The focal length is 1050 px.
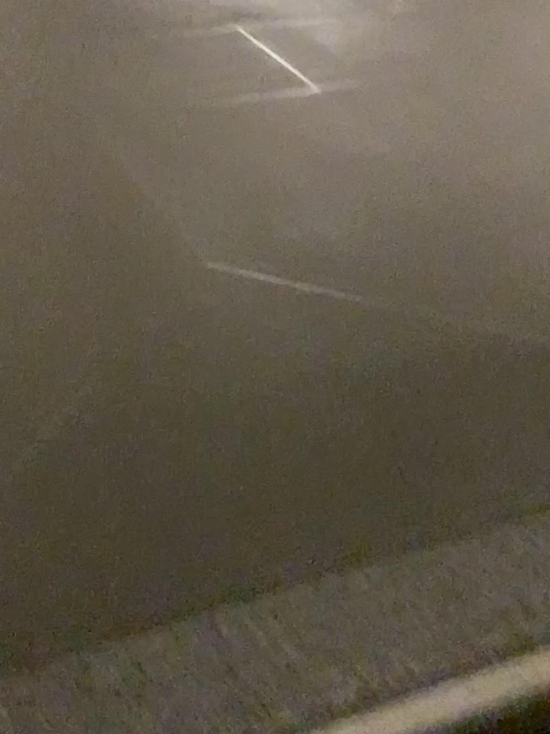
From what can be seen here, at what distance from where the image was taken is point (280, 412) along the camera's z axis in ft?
6.65

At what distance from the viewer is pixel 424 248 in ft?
8.56

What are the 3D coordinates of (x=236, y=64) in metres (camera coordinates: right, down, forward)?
(-0.14, -1.07, 3.73)

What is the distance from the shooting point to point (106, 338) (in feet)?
7.31

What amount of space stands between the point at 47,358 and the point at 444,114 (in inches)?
70.2

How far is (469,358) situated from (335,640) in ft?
2.75

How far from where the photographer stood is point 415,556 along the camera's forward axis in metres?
1.72

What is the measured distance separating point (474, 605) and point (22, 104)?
2.38 meters

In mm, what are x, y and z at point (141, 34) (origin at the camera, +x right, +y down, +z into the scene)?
(-509, -1270, 4006)

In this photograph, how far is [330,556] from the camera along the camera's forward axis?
1708 millimetres

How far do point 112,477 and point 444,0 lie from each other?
3.42 meters

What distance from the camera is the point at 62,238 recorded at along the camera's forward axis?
259cm

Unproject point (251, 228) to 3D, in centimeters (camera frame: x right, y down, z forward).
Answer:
(-6, -35, 266)

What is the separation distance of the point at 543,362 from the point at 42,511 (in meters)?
1.08

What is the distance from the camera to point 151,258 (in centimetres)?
252

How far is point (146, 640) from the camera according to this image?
1547 millimetres

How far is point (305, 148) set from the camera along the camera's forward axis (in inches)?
122
